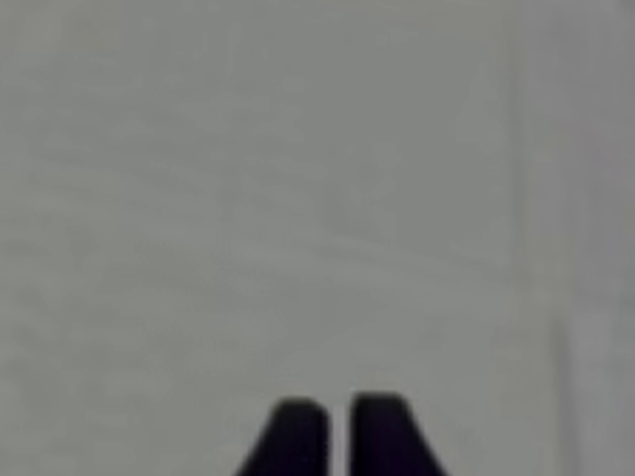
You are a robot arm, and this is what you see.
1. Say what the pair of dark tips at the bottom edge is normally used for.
Gripping and holding objects.
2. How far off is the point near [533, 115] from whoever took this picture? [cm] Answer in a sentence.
The estimated depth of the point near [533, 115] from the camera is 41.0 centimeters.
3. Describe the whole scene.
The view is dim and blurry, filled mostly by a plain grey surface with faint streaks across it. A faint vertical line runs down the right side, with a slightly pinkish-grey area beyond it. Two dark, tapered gripper fingers poke up from the bottom edge, with a narrow gap between them.
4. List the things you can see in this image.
Two dark gripper fingertips and a plain, blurry grey surface with a paler strip along the right side.
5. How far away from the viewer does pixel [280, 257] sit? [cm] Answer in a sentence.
From the viewpoint of this photo, pixel [280, 257] is 34.1 centimeters away.
